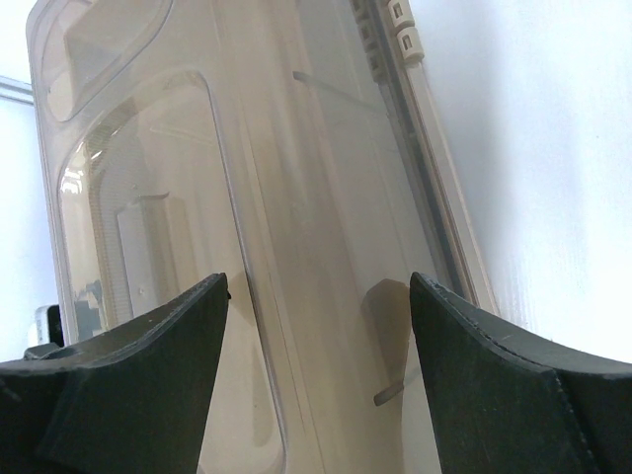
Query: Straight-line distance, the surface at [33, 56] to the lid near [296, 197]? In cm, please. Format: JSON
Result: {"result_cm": 23.1}
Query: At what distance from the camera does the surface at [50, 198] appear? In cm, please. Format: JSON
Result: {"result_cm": 23.4}
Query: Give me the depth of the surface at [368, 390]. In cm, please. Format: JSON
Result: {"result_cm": 13.9}
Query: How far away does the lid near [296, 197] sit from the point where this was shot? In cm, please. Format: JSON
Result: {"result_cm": 14.2}
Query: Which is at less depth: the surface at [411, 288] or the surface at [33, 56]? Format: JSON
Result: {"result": "surface at [411, 288]"}
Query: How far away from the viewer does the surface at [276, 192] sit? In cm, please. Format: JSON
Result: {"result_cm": 14.3}
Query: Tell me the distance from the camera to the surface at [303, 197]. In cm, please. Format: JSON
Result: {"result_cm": 14.2}
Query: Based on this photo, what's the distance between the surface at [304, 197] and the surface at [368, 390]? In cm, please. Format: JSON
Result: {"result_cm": 7.4}
